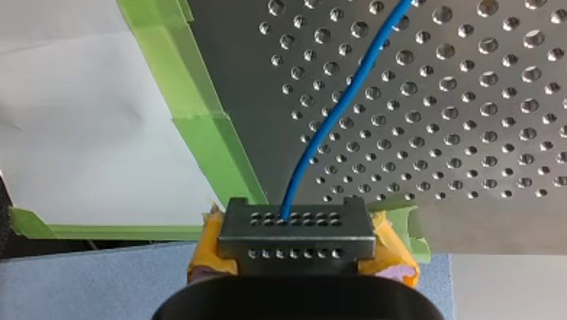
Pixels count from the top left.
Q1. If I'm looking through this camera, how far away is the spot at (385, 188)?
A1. 12.2 in

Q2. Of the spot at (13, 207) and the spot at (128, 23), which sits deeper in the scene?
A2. the spot at (13, 207)

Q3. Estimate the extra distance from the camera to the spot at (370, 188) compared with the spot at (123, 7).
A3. 2.2 in

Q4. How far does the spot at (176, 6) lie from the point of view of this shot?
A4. 9.8 in

